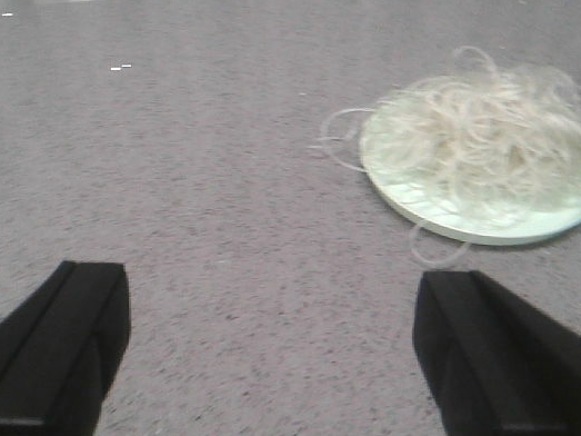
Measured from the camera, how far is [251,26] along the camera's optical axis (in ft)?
2.09

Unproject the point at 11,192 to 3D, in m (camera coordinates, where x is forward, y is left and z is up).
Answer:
(0.442, 0.227, 0.021)

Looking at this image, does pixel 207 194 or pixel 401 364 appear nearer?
pixel 401 364

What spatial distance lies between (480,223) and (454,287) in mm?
311

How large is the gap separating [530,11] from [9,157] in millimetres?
586

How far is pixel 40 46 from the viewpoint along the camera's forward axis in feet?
2.02

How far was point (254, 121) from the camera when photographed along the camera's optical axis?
0.50 metres

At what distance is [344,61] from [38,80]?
325mm

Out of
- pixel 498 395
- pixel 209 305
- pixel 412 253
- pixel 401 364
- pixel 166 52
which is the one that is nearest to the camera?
pixel 498 395

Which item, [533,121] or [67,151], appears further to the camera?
[67,151]

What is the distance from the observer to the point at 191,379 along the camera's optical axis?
0.33 m

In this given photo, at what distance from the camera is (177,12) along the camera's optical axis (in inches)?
26.31

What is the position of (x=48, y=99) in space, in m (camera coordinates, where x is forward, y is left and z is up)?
(0.537, 0.243, 0.119)

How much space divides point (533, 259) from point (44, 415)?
14.38 inches

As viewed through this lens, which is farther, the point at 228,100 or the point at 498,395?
the point at 228,100

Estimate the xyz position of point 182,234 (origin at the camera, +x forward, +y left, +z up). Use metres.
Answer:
(0.404, 0.080, -0.012)

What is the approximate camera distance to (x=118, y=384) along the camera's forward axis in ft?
1.06

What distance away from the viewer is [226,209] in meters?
0.42

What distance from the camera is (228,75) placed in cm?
55.9

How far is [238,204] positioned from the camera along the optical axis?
42.5 cm

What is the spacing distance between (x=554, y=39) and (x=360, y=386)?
18.28 inches

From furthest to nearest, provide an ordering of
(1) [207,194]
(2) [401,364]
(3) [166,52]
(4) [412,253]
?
(3) [166,52]
(1) [207,194]
(4) [412,253]
(2) [401,364]

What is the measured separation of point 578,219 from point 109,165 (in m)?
0.36
